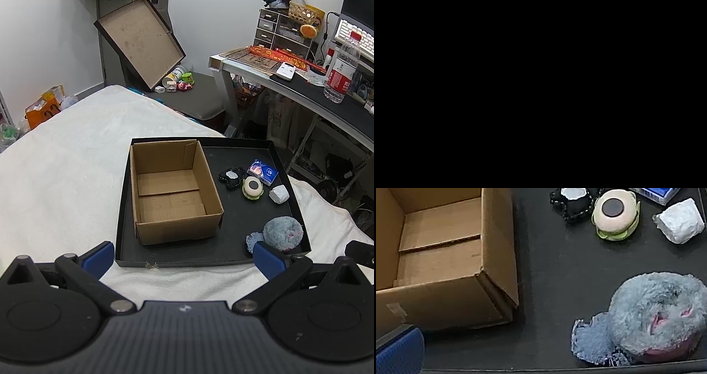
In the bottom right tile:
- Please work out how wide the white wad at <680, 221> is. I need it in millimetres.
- 45 mm
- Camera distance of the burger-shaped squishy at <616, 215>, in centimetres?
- 47.6 cm
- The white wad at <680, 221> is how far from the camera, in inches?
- 17.7 in
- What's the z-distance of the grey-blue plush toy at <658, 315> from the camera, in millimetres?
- 361 mm
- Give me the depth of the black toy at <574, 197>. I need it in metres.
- 0.515 m
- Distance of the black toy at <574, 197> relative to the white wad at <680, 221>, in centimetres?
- 12.9 cm
